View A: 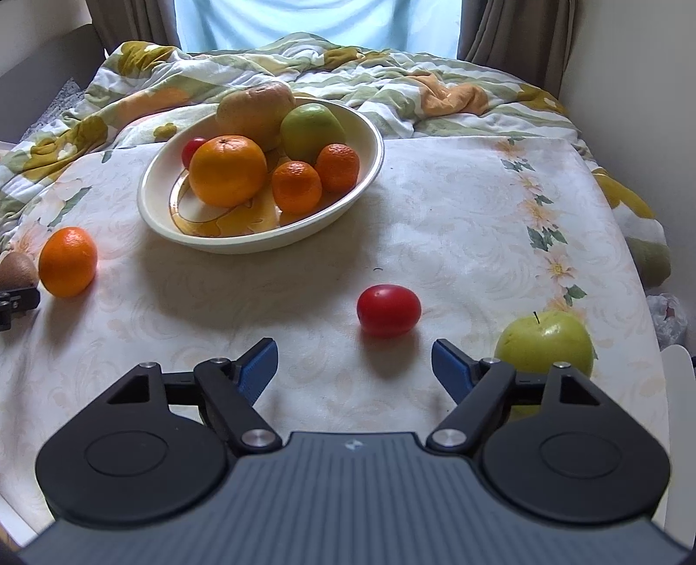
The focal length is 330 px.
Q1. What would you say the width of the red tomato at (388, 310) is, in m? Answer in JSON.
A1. {"value_m": 0.034}

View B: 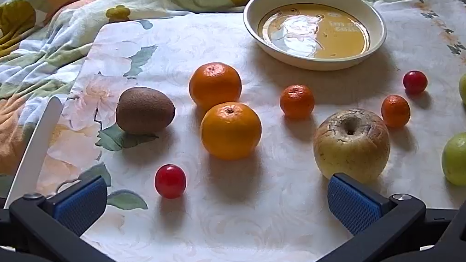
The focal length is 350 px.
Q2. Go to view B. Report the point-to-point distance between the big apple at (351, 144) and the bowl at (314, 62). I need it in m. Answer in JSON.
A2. {"value_m": 0.138}

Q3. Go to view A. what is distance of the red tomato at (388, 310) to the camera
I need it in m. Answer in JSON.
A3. {"value_m": 0.162}

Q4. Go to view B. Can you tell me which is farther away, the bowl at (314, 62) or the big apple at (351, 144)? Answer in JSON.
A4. {"value": "bowl"}

